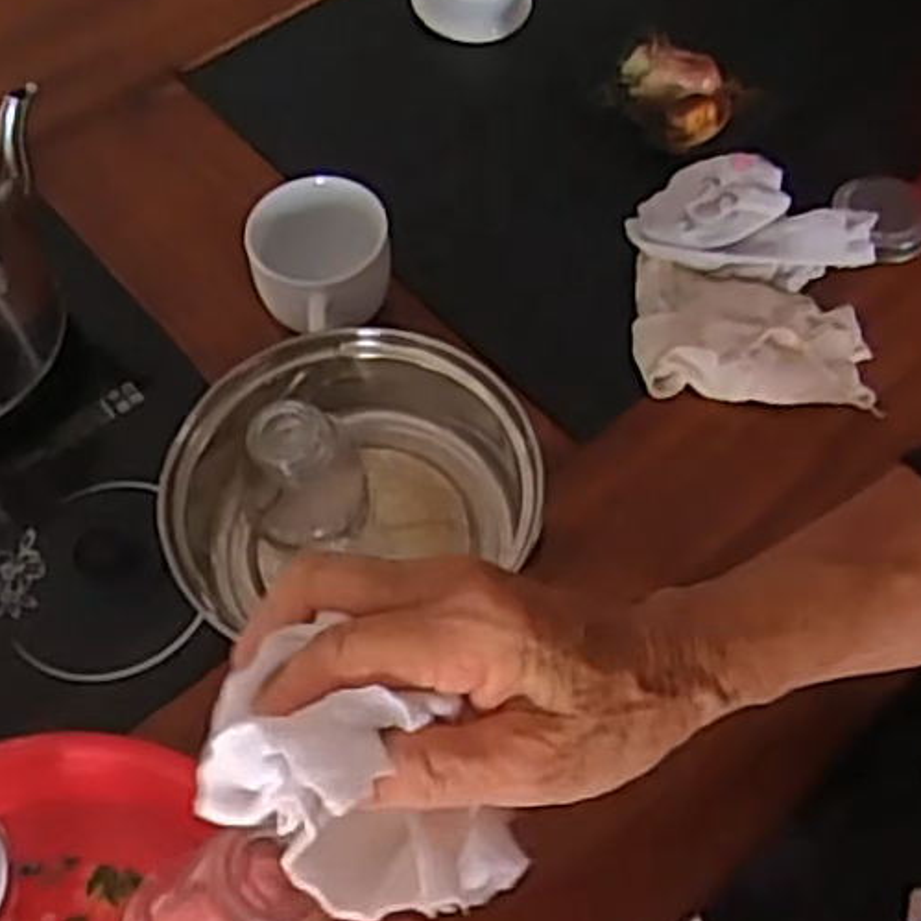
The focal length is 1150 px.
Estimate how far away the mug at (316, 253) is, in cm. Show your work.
Edge pixels: (316, 175), (316, 333)
True size ≈ 8.6 cm
Size in pixels = 333 - 175 = 158 px
Depth = focal length * true size / size in pixels = 1150 * 8.6 / 158 = 62.6 cm
